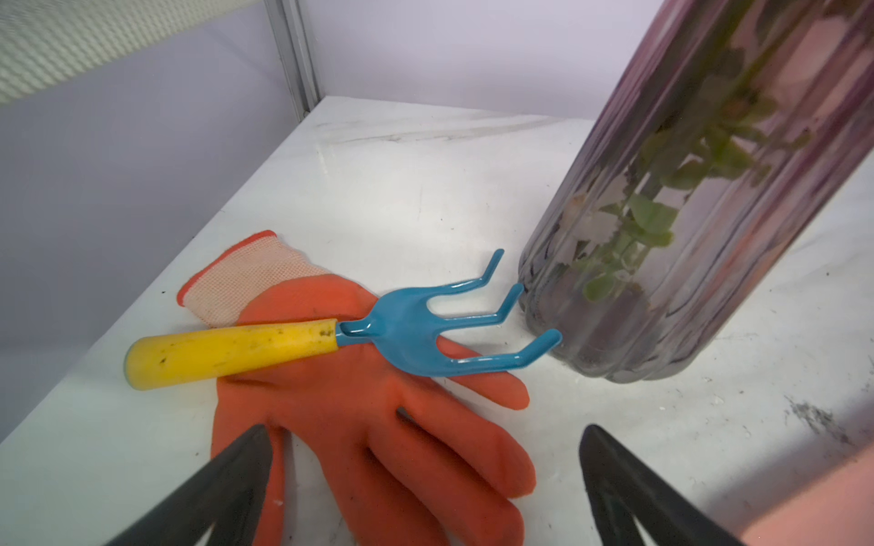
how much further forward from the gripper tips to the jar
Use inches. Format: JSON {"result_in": 1.3}
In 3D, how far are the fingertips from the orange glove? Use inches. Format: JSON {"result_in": 1.7}
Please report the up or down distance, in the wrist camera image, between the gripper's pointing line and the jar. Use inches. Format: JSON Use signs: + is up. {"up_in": 3.2}
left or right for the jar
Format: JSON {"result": "right"}
